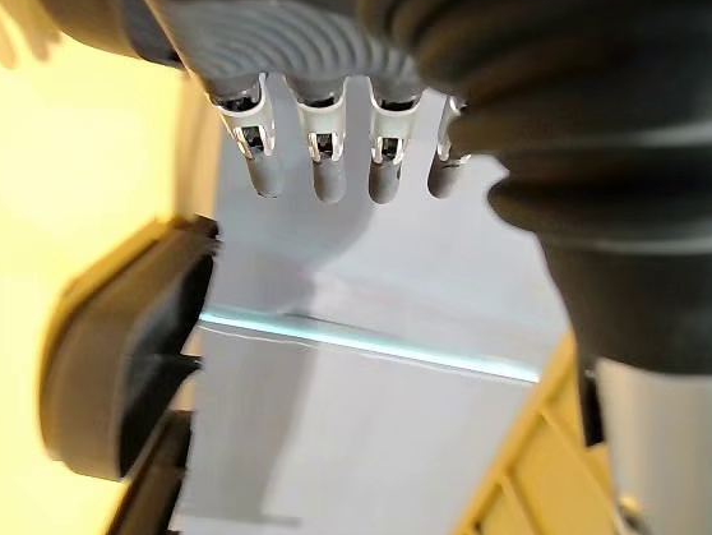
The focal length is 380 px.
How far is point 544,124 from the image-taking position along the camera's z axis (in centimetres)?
5.4

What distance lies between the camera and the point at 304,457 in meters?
1.19

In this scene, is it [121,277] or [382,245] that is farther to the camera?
[382,245]

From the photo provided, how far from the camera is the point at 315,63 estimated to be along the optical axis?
8.7cm

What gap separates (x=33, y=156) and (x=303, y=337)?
0.89 meters

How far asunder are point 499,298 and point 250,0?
40.84 inches

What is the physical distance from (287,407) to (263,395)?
0.273 feet

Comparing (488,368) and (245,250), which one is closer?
(245,250)

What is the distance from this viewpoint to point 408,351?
1072 mm

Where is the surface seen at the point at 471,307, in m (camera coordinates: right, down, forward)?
(0.307, 0.105, 1.025)

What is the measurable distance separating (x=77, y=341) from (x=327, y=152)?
163 millimetres

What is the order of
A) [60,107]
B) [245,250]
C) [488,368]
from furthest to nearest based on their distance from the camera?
[488,368], [245,250], [60,107]

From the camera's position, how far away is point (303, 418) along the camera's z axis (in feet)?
3.69

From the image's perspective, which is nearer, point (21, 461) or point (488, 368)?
point (21, 461)

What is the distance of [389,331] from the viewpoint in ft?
3.40

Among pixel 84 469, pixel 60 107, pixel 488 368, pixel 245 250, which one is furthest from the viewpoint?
pixel 488 368

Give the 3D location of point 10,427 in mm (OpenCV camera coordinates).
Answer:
(-153, 71, 169)

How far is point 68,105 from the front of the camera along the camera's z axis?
0.15 metres

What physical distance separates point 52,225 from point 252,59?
5.33 inches

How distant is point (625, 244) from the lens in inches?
2.09

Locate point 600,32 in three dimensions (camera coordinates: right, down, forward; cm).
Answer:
(3.0, -2.9, 4.7)

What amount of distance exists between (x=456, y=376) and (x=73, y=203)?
1.10 m

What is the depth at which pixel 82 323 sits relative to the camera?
198 mm
